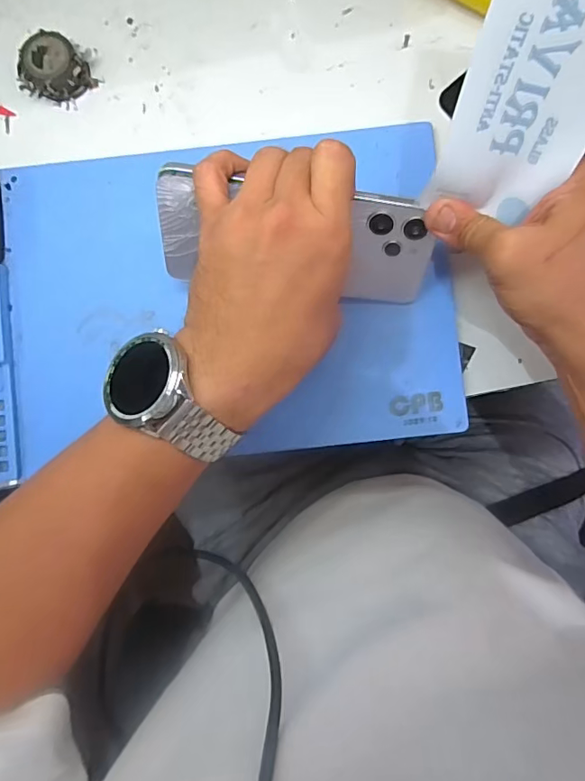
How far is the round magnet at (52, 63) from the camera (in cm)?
36.0
